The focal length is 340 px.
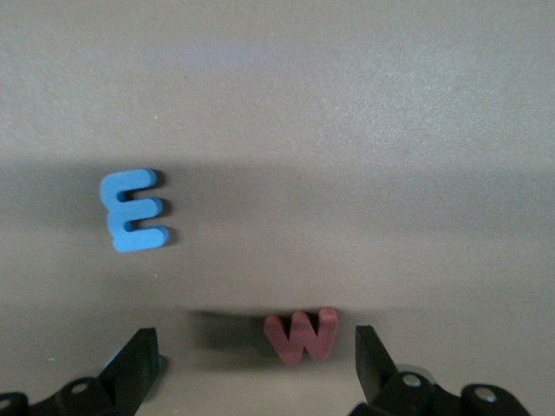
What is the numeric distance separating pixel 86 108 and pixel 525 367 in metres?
0.254

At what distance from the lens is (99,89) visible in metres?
0.148

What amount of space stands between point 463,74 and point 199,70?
0.119 meters

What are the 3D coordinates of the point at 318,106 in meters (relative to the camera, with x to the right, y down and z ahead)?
(0.018, -0.047, 0.151)

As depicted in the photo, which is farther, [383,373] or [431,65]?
[431,65]

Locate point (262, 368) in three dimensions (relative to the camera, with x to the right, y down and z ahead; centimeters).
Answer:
(-0.9, 8.3, 17.3)

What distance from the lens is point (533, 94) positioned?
0.153 meters

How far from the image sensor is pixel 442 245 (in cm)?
16.4

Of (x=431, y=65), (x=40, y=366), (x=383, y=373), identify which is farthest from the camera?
(x=40, y=366)

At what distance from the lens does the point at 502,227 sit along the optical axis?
0.163 metres

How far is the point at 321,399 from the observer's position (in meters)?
0.177

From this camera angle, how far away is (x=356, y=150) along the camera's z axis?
0.508 feet

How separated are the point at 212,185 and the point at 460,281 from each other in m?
0.131

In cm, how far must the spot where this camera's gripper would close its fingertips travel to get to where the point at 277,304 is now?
1.6

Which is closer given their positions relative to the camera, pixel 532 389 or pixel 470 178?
pixel 470 178

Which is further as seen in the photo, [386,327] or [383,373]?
[386,327]

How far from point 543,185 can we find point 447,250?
0.179ft

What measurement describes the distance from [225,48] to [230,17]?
13 millimetres

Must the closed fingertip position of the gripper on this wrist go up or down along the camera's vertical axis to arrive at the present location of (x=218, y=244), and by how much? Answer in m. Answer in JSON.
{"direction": "up", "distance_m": 0.043}

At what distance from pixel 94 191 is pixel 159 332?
0.250 ft

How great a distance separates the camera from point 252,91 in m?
0.149

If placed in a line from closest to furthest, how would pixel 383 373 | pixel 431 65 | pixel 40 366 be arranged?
pixel 383 373
pixel 431 65
pixel 40 366

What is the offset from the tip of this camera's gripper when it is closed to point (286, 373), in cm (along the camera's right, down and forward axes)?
(1.5, 2.6, 1.0)

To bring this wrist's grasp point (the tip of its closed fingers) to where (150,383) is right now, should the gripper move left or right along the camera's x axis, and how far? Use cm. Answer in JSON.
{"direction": "left", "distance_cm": 4.3}

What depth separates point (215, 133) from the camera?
5.99 inches

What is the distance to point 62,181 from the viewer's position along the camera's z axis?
0.154m

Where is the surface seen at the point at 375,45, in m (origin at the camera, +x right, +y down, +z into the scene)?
(0.043, -0.072, 0.147)
